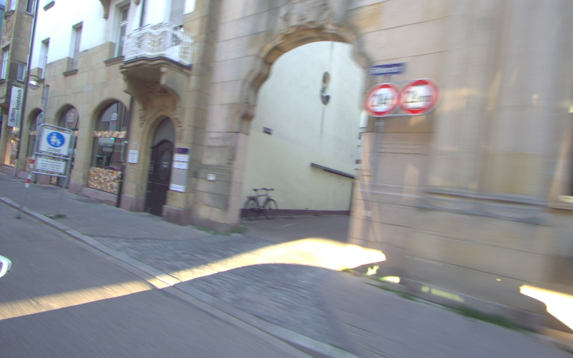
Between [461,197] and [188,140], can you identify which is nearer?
[461,197]

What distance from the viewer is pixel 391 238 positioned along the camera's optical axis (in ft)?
17.0

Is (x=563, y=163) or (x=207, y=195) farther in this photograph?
(x=207, y=195)

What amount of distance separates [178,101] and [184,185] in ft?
7.49

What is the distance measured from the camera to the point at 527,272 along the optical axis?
373 cm

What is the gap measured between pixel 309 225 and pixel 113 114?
937 centimetres

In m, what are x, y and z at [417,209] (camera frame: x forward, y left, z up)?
(4.99, -2.19, -0.37)

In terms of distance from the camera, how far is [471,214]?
4.12m

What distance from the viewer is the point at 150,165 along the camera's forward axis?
962cm

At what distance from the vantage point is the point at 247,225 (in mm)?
8804

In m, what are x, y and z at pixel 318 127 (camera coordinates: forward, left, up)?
(13.66, -1.41, 2.65)

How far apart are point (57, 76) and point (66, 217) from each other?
32.3 ft

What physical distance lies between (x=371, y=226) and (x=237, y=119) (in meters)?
4.32

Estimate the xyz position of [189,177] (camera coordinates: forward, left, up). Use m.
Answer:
(8.02, 2.68, 0.24)

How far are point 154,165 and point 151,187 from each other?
69 cm

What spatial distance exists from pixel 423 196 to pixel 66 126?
16.6 metres

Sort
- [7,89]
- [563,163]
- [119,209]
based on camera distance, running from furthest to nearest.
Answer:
[7,89], [119,209], [563,163]

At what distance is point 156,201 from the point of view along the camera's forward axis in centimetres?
928

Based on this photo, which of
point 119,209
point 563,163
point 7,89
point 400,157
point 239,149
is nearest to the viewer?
point 563,163

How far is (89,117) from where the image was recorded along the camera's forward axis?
38.6 ft

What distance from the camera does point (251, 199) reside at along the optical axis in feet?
31.4

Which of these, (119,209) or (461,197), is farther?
(119,209)

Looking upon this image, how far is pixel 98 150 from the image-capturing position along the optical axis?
476 inches
